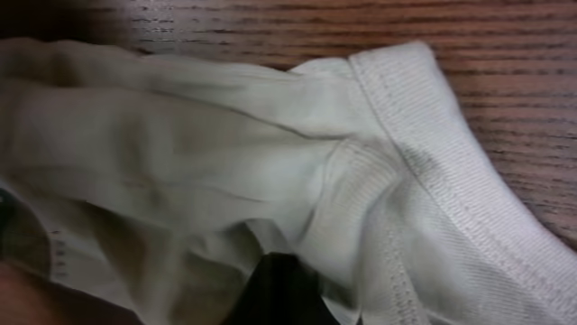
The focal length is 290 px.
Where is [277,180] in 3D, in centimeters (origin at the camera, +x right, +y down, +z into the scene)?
(-0.2, 0.5, 8.1)

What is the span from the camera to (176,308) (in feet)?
0.353

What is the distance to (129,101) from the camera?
0.288ft

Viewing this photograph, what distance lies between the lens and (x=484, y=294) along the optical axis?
0.244 feet

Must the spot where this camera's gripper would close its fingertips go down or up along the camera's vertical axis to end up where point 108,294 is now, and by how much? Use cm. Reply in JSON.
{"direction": "down", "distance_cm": 1.9}

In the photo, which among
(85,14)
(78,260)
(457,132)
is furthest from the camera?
(78,260)

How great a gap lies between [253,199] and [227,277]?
0.035 metres

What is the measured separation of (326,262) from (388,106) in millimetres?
45

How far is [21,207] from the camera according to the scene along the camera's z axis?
0.387 feet

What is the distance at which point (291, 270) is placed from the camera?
0.079m

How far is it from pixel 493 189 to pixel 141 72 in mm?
100

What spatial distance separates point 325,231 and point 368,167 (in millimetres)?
21

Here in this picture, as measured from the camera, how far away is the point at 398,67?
68 millimetres

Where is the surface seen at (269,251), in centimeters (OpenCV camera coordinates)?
(-0.5, 2.8, 9.2)

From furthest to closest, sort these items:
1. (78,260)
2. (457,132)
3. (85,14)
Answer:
(78,260), (85,14), (457,132)

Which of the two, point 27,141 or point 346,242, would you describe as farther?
point 27,141

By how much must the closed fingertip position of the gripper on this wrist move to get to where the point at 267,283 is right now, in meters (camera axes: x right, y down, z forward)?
(-0.004, -0.005, -0.023)

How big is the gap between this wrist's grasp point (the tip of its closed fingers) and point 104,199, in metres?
0.067

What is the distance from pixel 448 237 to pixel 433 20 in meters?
0.052

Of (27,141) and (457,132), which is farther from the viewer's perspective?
(27,141)

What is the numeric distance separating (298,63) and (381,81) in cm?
2.2

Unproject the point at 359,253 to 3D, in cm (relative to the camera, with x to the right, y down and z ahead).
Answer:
(2.0, 2.5, 8.0)

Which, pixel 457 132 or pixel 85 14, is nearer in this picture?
pixel 457 132

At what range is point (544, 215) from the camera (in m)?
0.073

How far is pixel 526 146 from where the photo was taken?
69mm

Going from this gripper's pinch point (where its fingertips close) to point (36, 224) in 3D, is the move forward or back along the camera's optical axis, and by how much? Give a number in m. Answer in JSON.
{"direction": "forward", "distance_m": 0.024}

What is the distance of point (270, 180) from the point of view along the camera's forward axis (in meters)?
0.081
